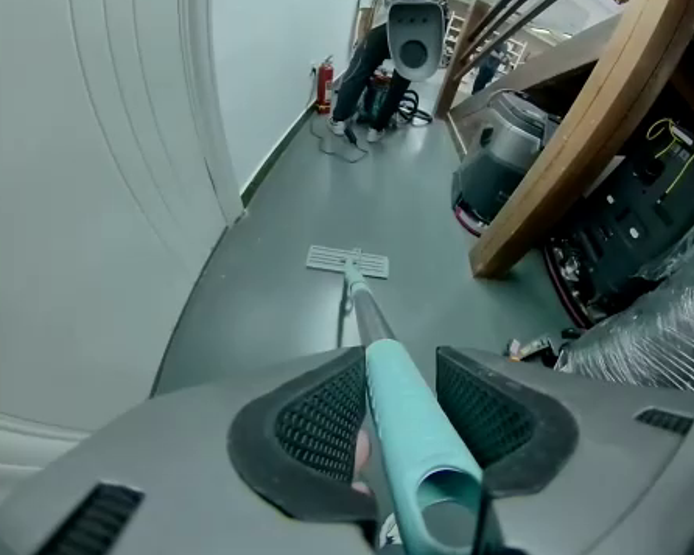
Q: Find the distance between point [573, 325] and the camera. (Unit: m) Roughly is fine. Number only.
A: 1.1
Q: Find the distance between point [571, 111] and the camera. (Unit: m) Roughly is fine. Number only.
A: 0.5
Q: Find the distance between point [433, 164] and the camera. (Unit: m) Roughly is fine. Number only.
A: 1.8
Q: Find the distance between point [234, 251] and the camera. (Unit: m) Roughly is fine. Number only.
A: 1.2
Q: Find the distance between point [444, 237] and the camera. (Unit: m) Roughly is fine. Number only.
A: 1.4
Q: Find the distance between point [338, 227] and the camera. (Unit: m) Roughly is fine. Number only.
A: 1.4
Q: What distance is point [378, 193] from the camera at? (Unit: m) Roughly is fine. Number only.
A: 1.6
